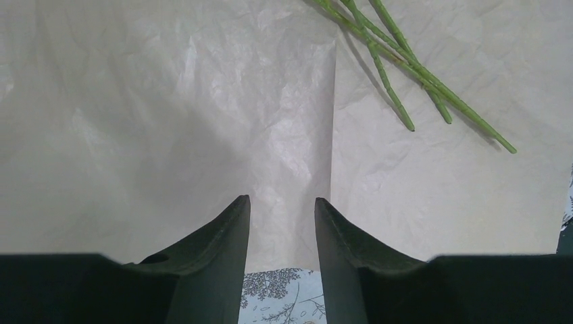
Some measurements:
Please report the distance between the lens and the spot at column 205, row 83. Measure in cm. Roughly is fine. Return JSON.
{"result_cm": 24}
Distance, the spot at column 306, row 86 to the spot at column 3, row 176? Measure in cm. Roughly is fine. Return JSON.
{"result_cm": 26}
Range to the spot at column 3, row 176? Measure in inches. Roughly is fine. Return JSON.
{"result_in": 9}
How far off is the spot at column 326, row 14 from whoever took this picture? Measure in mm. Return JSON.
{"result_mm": 242}
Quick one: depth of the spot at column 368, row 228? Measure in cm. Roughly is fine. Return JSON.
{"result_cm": 28}
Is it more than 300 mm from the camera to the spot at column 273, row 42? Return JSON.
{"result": false}
